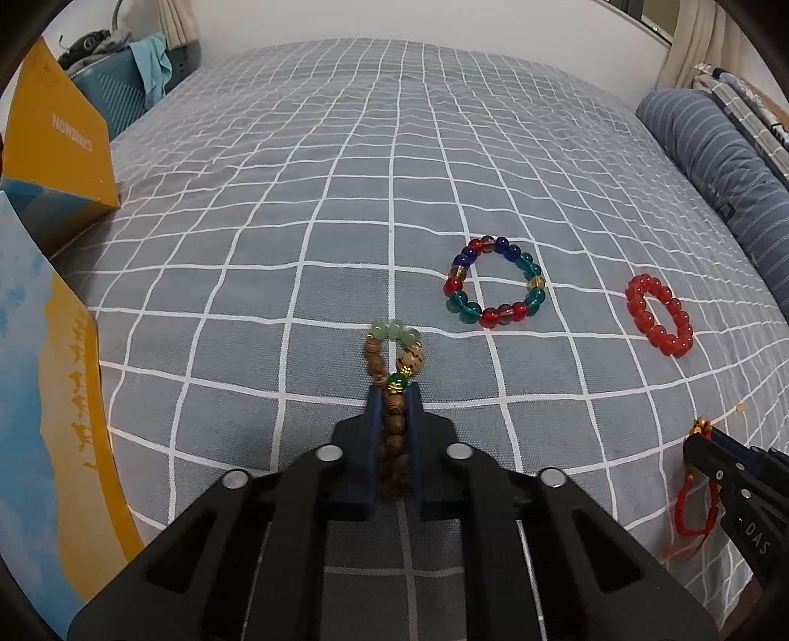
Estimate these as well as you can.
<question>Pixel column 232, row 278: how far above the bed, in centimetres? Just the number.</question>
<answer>0.0</answer>
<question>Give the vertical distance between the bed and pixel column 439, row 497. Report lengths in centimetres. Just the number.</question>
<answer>4.1</answer>
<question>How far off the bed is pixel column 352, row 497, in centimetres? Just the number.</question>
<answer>4.0</answer>
